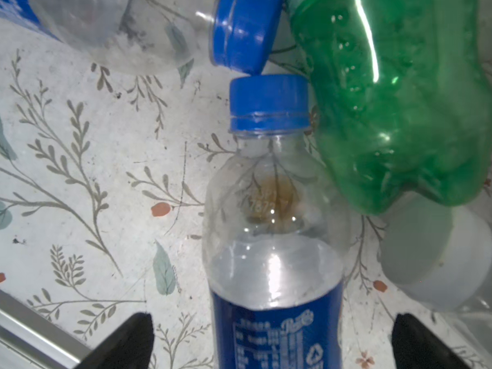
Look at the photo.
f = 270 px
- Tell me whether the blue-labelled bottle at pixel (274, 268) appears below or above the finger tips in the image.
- above
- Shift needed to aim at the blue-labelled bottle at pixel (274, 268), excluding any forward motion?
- 0.0in right, 0.8in up
